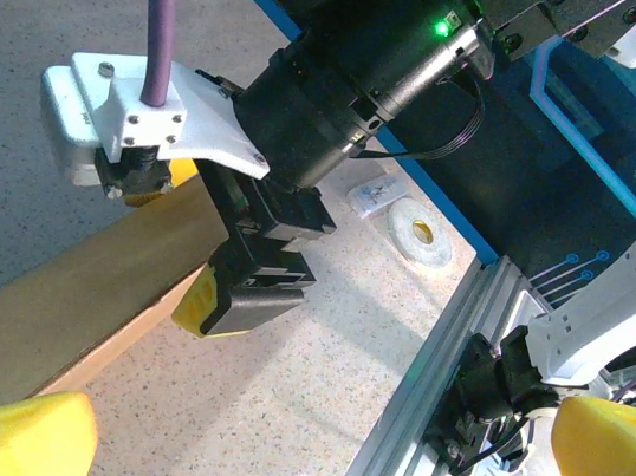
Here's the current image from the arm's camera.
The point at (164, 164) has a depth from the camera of 17.6 cm.
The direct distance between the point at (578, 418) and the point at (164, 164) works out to 15.4 cm.
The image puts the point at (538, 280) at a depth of 79.1 cm.
